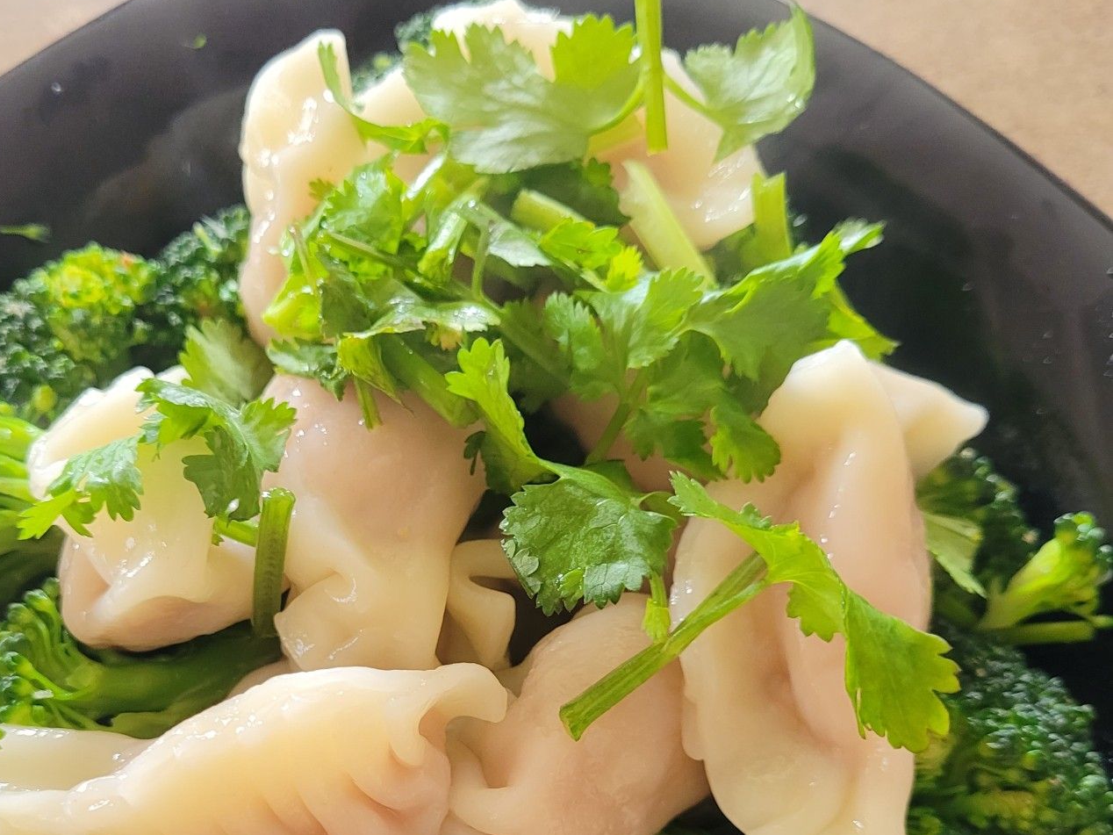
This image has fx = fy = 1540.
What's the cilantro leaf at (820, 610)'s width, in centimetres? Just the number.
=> 2.4
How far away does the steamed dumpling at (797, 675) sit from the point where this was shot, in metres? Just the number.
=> 0.227
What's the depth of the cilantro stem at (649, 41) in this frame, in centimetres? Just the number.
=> 23.5
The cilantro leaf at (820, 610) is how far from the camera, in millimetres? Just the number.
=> 204
